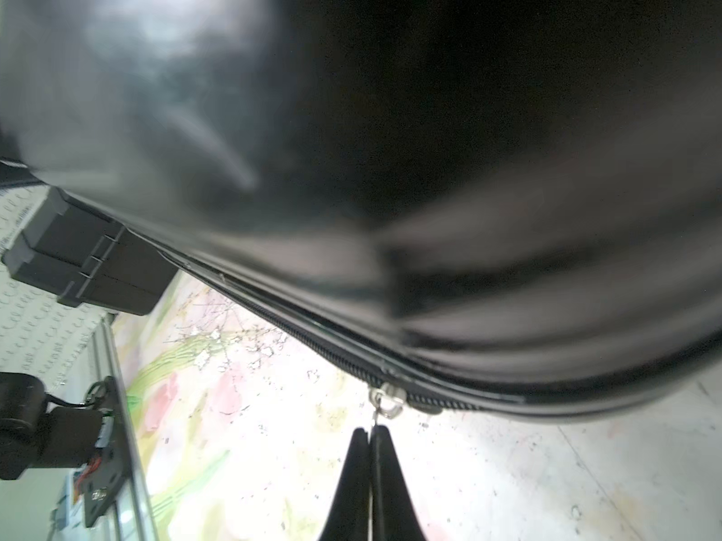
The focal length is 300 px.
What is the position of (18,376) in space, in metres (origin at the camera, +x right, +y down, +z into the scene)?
(-0.384, 0.111, 0.346)

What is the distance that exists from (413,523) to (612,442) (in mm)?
145

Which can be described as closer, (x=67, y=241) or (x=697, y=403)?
(x=697, y=403)

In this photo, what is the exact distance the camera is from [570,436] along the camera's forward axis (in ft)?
0.512

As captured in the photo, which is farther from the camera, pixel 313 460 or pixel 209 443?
pixel 209 443

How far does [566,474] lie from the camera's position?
0.151m

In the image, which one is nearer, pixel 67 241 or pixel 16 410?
pixel 16 410

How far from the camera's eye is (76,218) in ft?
1.358

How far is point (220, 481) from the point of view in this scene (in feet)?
0.919

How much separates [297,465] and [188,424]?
173 mm

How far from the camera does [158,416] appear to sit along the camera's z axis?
0.381m

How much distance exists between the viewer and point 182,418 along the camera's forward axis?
13.80 inches

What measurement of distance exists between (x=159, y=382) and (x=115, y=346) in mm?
211

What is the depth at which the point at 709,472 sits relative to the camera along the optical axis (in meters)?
0.127

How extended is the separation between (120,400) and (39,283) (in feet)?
0.606

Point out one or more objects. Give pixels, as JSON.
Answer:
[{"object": "suitcase", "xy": [357, 140]}]

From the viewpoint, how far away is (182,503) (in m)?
0.297

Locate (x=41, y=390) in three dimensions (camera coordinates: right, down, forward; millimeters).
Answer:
(-369, 129, 356)
